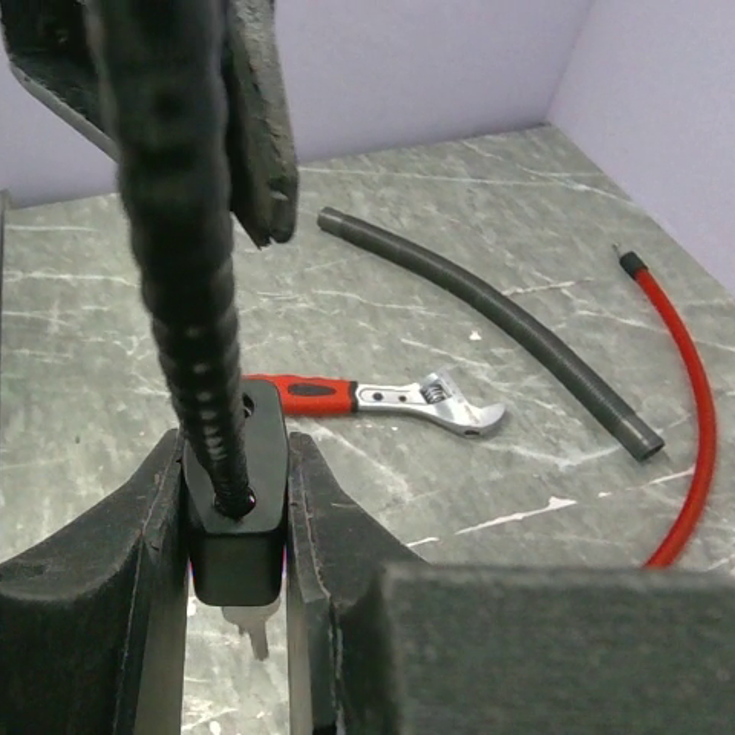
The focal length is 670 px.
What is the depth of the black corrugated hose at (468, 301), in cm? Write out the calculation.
Physical size ≈ 36.4 cm
Opposite edges: (351, 216), (662, 444)
Apparent size = sqrt((662 - 351)^2 + (444 - 216)^2) = 386 px
Depth = focal length * physical size / apparent size = 670 * 36.4 / 386 = 63.2 cm
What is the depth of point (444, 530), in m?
0.494
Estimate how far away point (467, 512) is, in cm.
50.2
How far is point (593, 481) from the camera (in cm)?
51.8
